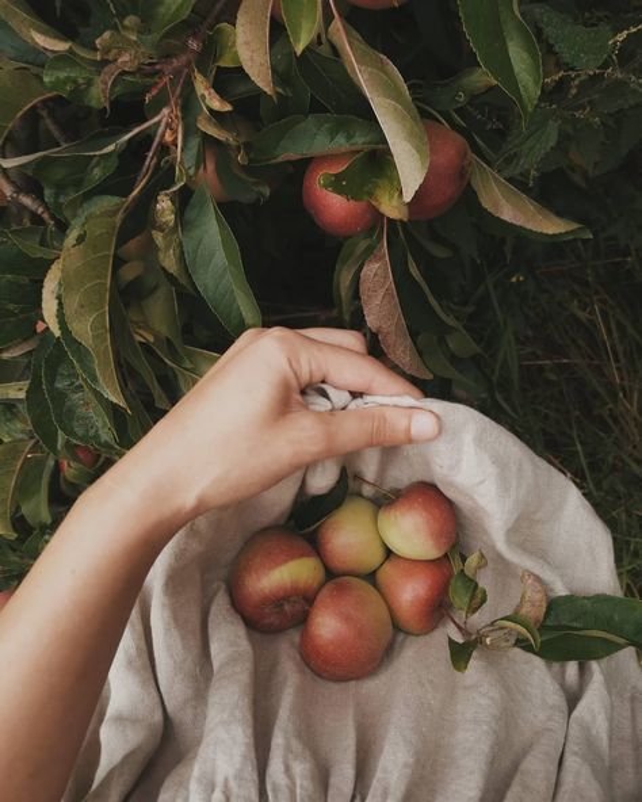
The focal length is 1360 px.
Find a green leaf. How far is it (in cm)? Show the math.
Position in the image: (92, 290)
Opposite edges: (88, 216), (109, 397)
Size in pixels = sqrt((109 - 88)^2 + (397 - 216)^2) = 182 px
True size: about 10.8 cm
Distance = focal length * true size / size in pixels = 1360 * 10.8 / 182 = 80.7 cm
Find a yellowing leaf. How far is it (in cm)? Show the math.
Position in the image: (386, 103)
Opposite edges: (337, 15), (423, 179)
Size in pixels = sqrt((423 - 337)^2 + (179 - 15)^2) = 185 px
True size: about 10.1 cm
Distance = focal length * true size / size in pixels = 1360 * 10.1 / 185 = 74.2 cm
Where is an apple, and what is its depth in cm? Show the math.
Position in the image: (275, 580)
Opposite edges: (260, 630), (290, 531)
Size in pixels = sqrt((290 - 260)^2 + (630 - 531)^2) = 103 px
True size: about 6.9 cm
Distance = focal length * true size / size in pixels = 1360 * 6.9 / 103 = 91.1 cm
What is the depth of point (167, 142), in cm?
81.9
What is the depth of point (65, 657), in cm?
77.8
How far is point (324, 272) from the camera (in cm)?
110.4
